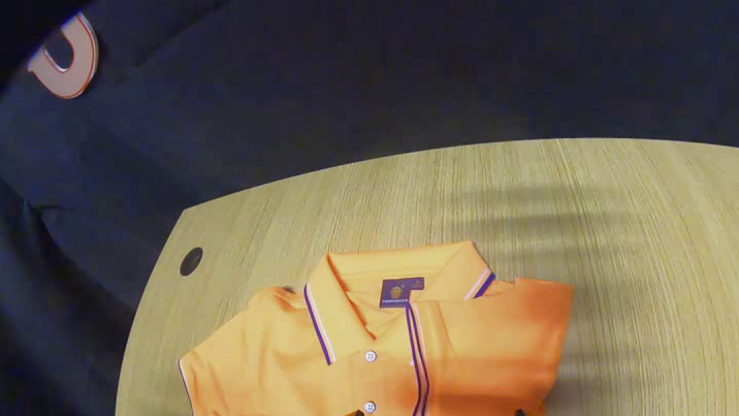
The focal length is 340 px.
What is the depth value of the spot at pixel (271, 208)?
around 0.456 m
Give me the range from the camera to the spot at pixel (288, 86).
around 0.342 m
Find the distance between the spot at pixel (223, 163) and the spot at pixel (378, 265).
around 0.324 m
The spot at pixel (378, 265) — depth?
around 0.304 m
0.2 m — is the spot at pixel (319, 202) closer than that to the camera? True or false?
false
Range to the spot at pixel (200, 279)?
around 0.419 m
